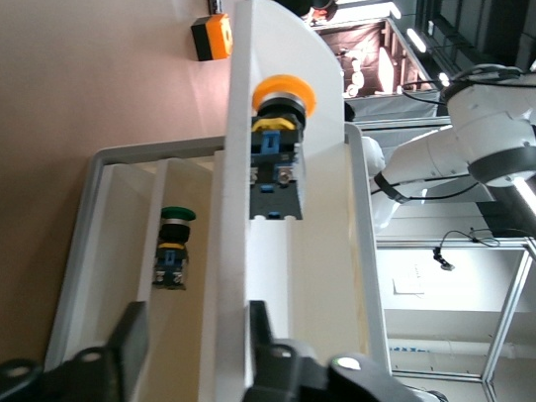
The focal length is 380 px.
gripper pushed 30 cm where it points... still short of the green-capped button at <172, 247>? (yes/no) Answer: no
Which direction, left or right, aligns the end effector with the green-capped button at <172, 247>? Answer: left
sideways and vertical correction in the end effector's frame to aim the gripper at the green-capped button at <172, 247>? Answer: left by 3.7 cm / down by 2.1 cm
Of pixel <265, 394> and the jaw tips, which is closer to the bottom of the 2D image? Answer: pixel <265, 394>
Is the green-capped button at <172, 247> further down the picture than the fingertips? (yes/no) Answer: no
